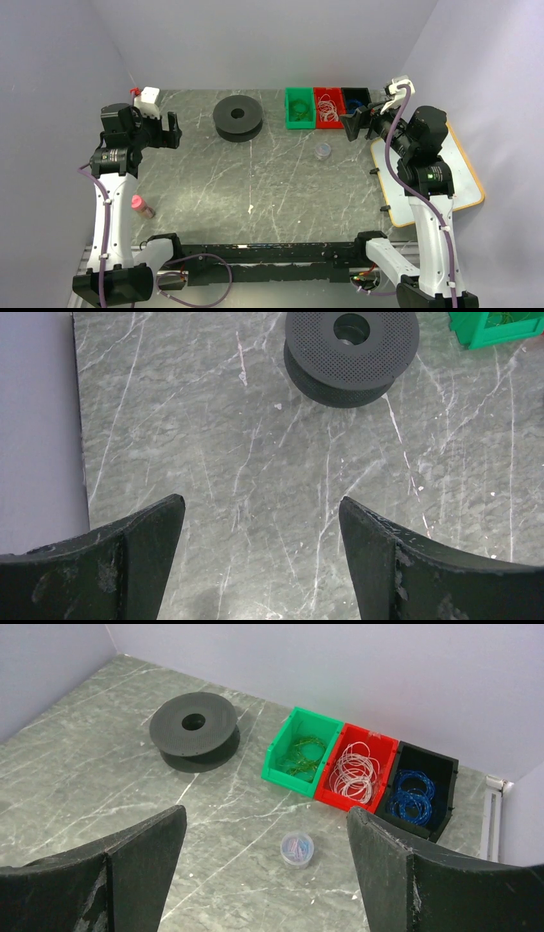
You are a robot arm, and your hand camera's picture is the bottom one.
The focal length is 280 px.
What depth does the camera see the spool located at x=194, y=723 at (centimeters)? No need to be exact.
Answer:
That's 66 centimeters.
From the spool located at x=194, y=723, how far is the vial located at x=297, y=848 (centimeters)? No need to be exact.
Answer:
roughly 38 centimeters
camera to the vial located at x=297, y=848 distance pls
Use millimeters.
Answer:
I'd say 499 millimeters.
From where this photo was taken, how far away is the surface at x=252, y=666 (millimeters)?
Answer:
717 millimeters or so.
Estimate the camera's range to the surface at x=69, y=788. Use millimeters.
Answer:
I'd say 622 millimeters.
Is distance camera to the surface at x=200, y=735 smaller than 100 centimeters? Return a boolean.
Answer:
true
